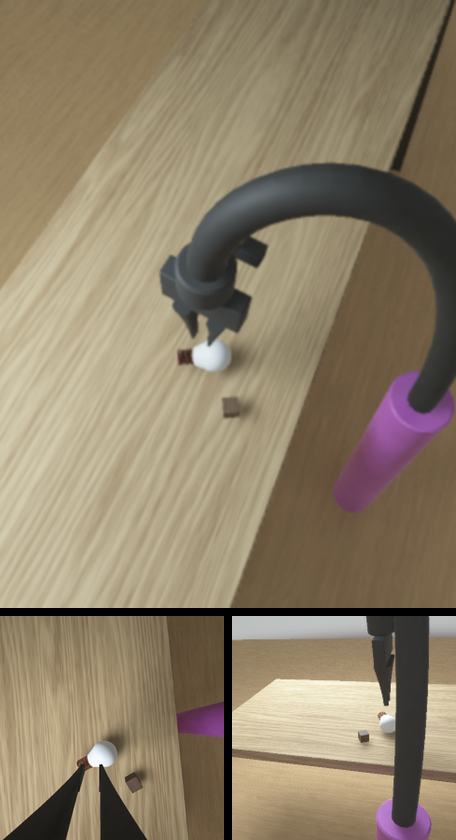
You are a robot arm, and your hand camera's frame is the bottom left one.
Query: Give the 3D distance separating the bulb at (99, 756) and pixel (149, 662). A rough figure will do. Say it as you would aloud.
Result: Twenty-one centimetres
Query: Give the 3D distance separating pixel (153, 639) and the cube at (133, 782). A rough figure will do. Say it as you would aloud.
Result: Twenty-eight centimetres
Query: Give the 3D distance separating pixel (153, 655) and pixel (5, 797). A rough figure will do. Say it as you would aloud.
Result: Forty-seven centimetres
Query: Give the 3D distance separating pixel (72, 658) and pixel (56, 636). A rough figure will do. Say it as you would aloud.
Result: Seven centimetres
Query: If I'm looking through this camera, how far away is the cube at (133, 782)? A rough figure will do. Say it as you would aloud.
Result: Twenty-one centimetres
